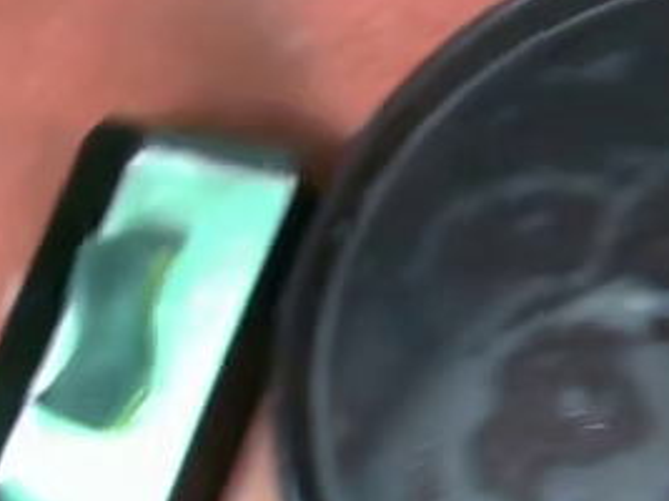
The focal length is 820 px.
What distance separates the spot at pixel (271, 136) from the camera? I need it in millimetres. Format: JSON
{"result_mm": 481}
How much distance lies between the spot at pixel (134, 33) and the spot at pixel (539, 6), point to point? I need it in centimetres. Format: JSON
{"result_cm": 32.0}
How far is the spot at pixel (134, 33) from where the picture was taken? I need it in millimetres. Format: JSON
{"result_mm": 592}
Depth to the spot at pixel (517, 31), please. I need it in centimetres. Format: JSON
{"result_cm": 39.4}
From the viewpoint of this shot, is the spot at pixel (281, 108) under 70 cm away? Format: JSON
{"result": true}
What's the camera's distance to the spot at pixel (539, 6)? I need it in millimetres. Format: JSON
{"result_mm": 387}
